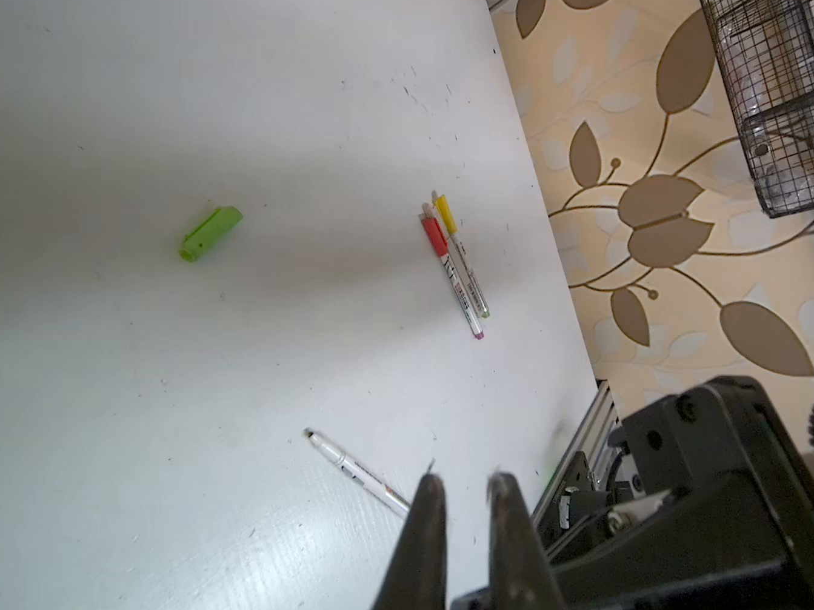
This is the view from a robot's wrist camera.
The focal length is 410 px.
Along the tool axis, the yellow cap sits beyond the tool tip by 36.3cm.
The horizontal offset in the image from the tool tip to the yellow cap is 3.1cm left.
